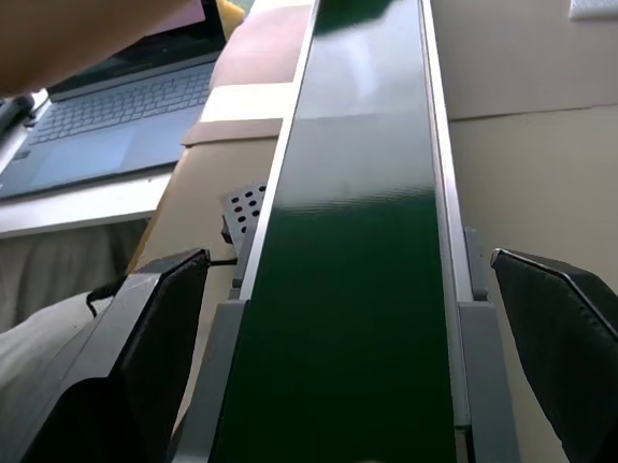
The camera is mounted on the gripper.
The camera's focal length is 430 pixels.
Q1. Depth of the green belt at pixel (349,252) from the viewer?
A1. 0.155 meters

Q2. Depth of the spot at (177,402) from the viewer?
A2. 0.079 meters

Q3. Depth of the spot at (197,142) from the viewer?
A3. 0.353 meters

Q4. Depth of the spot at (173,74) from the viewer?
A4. 0.574 meters

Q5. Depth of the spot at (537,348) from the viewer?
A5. 0.083 meters

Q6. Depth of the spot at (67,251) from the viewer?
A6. 0.435 meters

